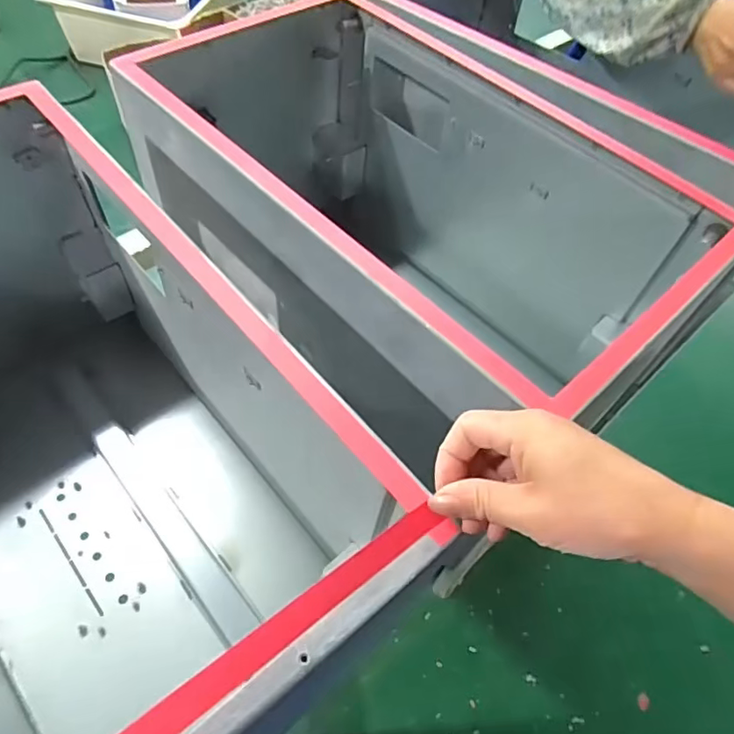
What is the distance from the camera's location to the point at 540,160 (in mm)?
590

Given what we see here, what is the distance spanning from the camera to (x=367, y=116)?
0.753 metres

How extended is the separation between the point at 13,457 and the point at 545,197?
0.668m

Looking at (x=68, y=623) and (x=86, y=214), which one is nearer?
(x=68, y=623)

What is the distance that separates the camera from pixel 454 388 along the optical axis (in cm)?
38.0

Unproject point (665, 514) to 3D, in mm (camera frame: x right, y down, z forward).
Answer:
(117, 58, 214)

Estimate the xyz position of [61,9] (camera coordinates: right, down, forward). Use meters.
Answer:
(-0.562, -0.659, 1.036)

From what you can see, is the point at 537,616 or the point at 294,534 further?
the point at 537,616

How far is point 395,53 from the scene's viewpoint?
657 millimetres

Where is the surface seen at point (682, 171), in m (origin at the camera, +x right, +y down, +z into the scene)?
(0.312, -0.193, 0.551)

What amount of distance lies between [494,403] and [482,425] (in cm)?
9.3

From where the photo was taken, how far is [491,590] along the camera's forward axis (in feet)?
4.185

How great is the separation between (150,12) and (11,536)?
1010 mm

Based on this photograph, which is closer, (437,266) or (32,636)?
(32,636)

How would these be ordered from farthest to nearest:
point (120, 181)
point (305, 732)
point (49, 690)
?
point (305, 732), point (49, 690), point (120, 181)

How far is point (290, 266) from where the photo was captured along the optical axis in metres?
0.478

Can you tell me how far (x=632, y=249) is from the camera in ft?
1.845

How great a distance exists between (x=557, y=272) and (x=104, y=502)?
57.3cm

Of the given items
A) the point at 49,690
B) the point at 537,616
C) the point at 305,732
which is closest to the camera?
the point at 49,690

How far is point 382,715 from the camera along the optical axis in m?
1.115

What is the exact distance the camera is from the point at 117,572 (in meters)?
0.557

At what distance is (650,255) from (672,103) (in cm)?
38.4

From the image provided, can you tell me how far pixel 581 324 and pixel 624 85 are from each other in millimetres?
415
